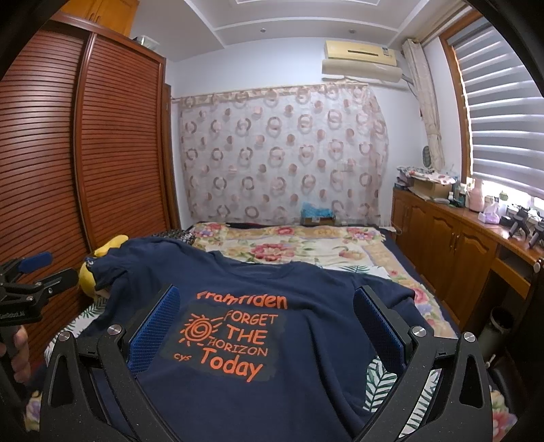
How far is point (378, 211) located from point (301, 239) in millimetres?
1211

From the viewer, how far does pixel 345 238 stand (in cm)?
134.9

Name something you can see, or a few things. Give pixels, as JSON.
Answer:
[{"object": "wooden cabinet", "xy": [448, 245]}, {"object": "leaf-print sheet", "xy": [382, 374]}]

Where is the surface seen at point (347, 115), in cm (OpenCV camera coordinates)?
(83.1, -112.5, 182.0)

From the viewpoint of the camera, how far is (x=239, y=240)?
1.44 meters

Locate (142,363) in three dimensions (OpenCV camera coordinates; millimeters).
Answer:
(-52, 58, 63)

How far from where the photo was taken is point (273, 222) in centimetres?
228.0

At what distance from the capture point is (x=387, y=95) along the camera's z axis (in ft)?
5.47

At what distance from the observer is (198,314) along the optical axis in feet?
1.16

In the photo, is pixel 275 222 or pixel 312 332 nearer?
pixel 312 332

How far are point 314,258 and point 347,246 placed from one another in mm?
270

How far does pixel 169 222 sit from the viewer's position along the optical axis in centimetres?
142.5

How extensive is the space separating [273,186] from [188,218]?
1.09 metres

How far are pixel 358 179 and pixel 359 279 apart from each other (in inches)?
72.52

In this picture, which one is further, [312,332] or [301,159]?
[301,159]

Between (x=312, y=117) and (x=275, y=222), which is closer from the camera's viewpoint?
(x=312, y=117)

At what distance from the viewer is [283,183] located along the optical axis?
2.15 meters

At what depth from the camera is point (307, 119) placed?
75.38 inches
